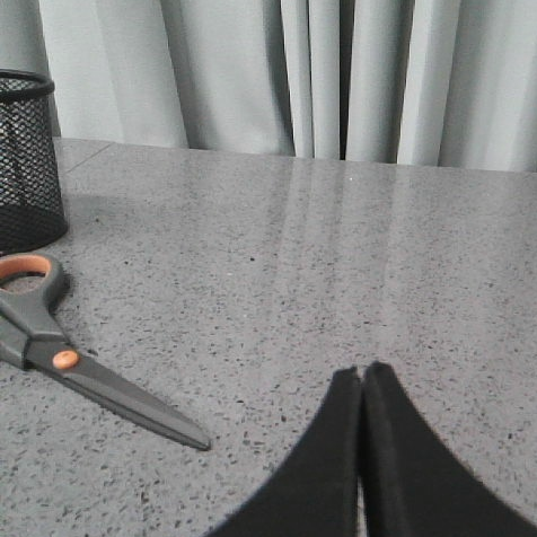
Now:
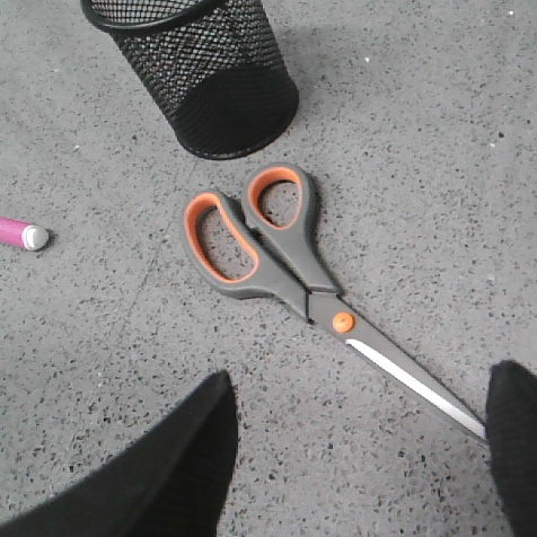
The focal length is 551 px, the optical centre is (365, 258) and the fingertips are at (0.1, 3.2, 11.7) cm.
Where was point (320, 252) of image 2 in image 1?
[57, 319]
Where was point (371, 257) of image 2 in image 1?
[112, 325]
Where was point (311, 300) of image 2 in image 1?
[32, 344]
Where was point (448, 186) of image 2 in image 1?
[201, 284]
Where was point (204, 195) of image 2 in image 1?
out of view
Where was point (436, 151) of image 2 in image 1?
[193, 264]
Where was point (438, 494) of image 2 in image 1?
[141, 497]
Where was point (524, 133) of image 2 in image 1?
[271, 259]
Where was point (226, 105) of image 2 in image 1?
out of view
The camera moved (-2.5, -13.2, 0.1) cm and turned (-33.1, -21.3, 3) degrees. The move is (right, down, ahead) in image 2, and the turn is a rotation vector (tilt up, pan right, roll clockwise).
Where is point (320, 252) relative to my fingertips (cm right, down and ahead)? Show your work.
Same point in image 1: (57, 319)
Lens distortion: small
With the camera's turn undone = (57, 319) rotated by (33.1, 21.3, -3) degrees = (271, 1)
Parallax in y = 1 - 252 = -251 px
Pixels from centre = 1 - 258 = -257 px
Depth = (focal length · move down - pixels from centre · move ahead) / parallax = (551 · (-13.2) - (-257) · 0.1) / (-251) = (-7273.2 - (-25.7)) / (-251) = -7247.5 / (-251) = 28.9 cm
Right of the camera = (x - centre x) · depth / focal length = (320 - 365) · 28.9 / 551 = -2.4 cm
Down from the camera = (y - centre y) · depth / focal length = (252 - 258) · 28.9 / 551 = -0.3 cm
From the fingertips = (right, down, depth) - fingertips = (-2.4, -0.3, 28.9) - (0.1, 3.2, 11.7) = (-2.5, -3.5, 17.2) cm
Is that point where the fingertips would close? no
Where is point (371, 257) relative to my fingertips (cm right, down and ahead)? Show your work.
Same point in image 1: (112, 325)
Lens distortion: small
With the camera's turn undone = (112, 325) rotated by (33.1, 21.3, -3) degrees = (320, 2)
Parallax in y = 2 - 257 = -255 px
Pixels from centre = 2 - 258 = -256 px
Depth = (focal length · move down - pixels from centre · move ahead) / parallax = (551 · (-13.2) - (-256) · 0.1) / (-255) = (-7273.2 - (-25.6)) / (-255) = -7247.6 / (-255) = 28.4 cm
Right of the camera = (x - centre x) · depth / focal length = (371 - 365) · 28.4 / 551 = 0.3 cm
Down from the camera = (y - centre y) · depth / focal length = (257 - 258) · 28.4 / 551 = -0.1 cm
From the fingertips = (right, down, depth) - fingertips = (0.3, -0.1, 28.4) - (0.1, 3.2, 11.7) = (0.2, -3.3, 16.7) cm
Is that point where the fingertips would close? no
